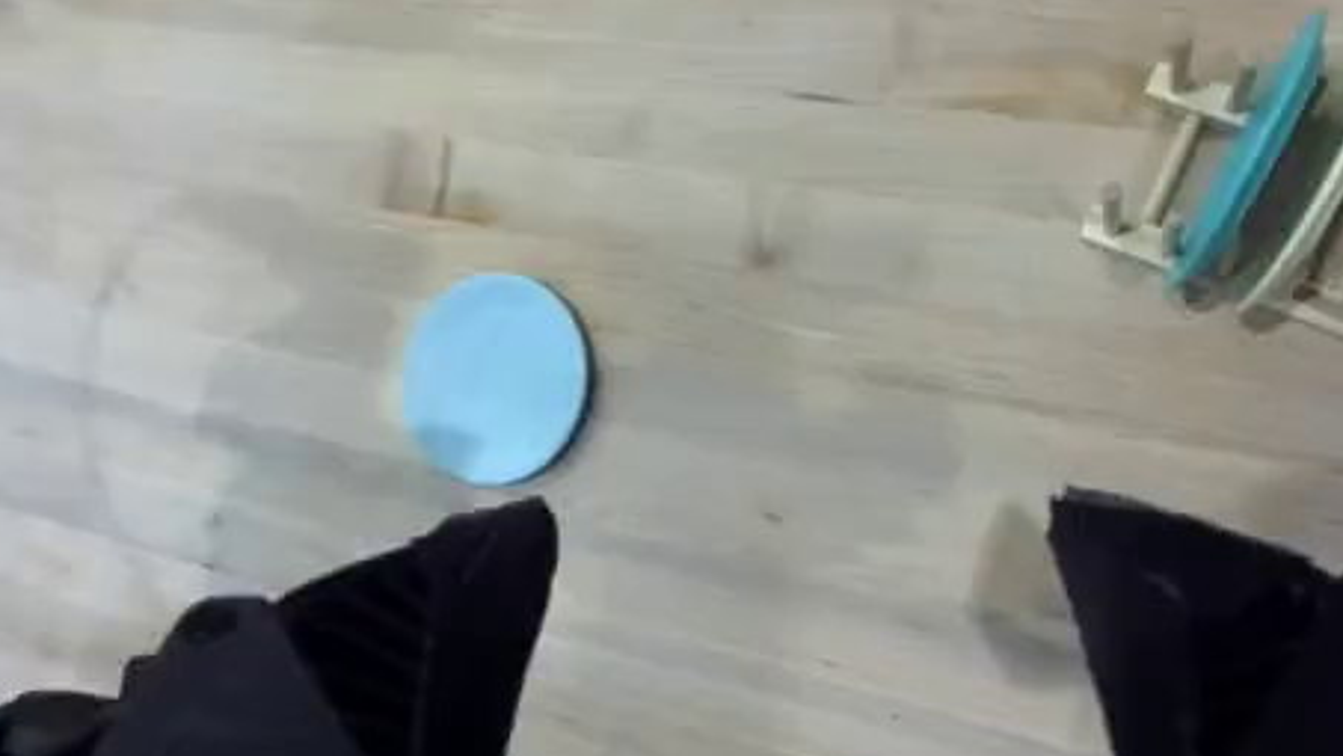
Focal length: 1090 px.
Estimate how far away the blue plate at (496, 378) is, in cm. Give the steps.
True size ≈ 11.5 cm
Edge pixels: (480, 483), (515, 272)
Size in the image = √((515 − 480)² + (483 − 272)²) = 214 px
Distance from the camera = focal length × true size / size in the image = 1090 × 11.5 / 214 = 58.6 cm
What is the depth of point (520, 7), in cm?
60.2
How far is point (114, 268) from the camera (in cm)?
68.3
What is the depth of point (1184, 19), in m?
0.491
